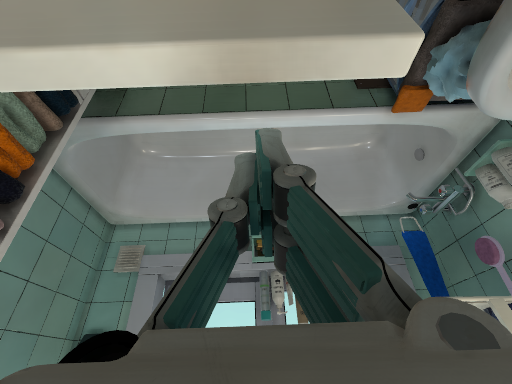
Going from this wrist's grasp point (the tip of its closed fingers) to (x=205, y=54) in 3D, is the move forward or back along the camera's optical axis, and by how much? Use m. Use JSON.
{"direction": "back", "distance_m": 0.039}

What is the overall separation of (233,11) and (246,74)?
0.03 m

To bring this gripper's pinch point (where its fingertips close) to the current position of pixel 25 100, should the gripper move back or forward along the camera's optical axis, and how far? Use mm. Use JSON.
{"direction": "forward", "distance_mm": 358}

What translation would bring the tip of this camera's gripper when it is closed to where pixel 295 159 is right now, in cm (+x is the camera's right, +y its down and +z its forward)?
(23.5, -18.9, 139.3)

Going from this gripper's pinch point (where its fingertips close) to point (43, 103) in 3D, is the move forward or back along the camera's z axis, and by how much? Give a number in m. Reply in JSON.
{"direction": "forward", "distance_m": 0.385}

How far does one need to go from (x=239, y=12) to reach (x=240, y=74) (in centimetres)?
2.6

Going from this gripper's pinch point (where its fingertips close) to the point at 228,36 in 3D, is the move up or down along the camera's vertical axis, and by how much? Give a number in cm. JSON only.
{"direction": "up", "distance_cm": 4.9}

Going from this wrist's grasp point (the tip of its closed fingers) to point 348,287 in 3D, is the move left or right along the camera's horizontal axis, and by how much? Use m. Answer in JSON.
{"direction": "right", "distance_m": 0.019}

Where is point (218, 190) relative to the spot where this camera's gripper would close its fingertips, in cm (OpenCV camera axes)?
(-21.4, -0.3, 131.3)

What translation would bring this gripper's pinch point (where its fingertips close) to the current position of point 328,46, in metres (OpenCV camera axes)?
(0.024, -0.046, -0.040)

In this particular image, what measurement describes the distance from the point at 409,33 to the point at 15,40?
0.14m

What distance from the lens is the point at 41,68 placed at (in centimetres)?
9.3

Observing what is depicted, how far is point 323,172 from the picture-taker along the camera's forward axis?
148.6 cm

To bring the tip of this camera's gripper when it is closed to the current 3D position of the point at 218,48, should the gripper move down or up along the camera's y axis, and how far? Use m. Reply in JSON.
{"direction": "up", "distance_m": 0.045}

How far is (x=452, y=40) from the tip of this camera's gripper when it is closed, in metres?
0.78

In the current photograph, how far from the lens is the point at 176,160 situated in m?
1.52

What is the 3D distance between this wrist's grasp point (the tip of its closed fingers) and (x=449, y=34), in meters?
0.81

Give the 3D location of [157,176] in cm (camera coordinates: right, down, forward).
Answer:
(-56.9, -9.0, 147.0)

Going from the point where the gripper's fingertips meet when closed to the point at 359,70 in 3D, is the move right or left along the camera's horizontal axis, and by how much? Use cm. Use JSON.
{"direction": "right", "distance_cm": 3.8}

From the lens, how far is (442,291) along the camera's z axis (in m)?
0.91
